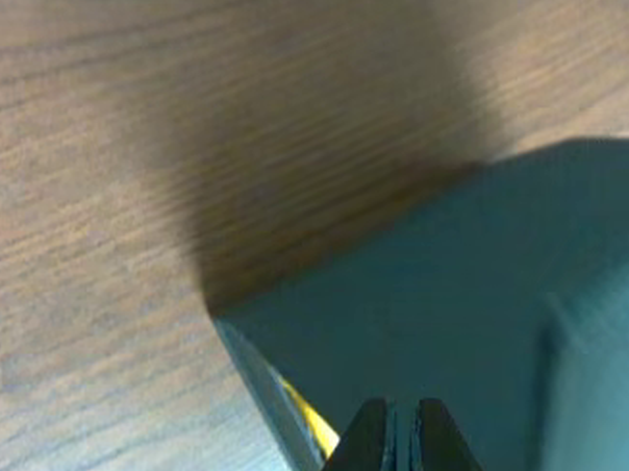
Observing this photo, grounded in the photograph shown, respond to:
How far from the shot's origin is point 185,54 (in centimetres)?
35.0

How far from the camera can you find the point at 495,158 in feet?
1.316

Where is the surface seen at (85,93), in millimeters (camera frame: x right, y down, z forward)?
(-116, -73, 335)

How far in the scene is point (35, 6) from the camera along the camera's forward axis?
0.330 meters

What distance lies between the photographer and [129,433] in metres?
0.333

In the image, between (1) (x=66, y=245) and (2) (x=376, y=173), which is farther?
(2) (x=376, y=173)

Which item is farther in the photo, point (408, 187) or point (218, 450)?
point (408, 187)

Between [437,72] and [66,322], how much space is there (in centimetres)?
25.7

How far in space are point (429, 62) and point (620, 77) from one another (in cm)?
16.0

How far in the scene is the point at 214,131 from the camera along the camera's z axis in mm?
352

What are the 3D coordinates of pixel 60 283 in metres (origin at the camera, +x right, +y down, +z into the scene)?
(-0.123, 0.023, 0.328)

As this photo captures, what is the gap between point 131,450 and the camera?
0.333 m

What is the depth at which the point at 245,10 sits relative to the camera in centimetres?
36.0

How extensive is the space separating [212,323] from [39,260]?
0.294 ft

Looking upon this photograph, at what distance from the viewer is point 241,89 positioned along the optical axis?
0.357 metres

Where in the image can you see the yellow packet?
[312,420]

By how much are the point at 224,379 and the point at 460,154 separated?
197mm
